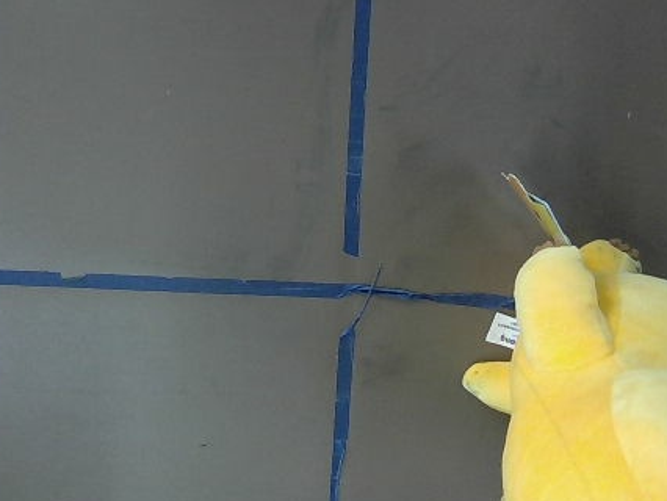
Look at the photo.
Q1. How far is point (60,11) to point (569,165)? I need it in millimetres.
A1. 338 millimeters

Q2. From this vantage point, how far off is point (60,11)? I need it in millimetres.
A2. 459 millimeters

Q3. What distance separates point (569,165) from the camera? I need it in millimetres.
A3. 479 millimeters

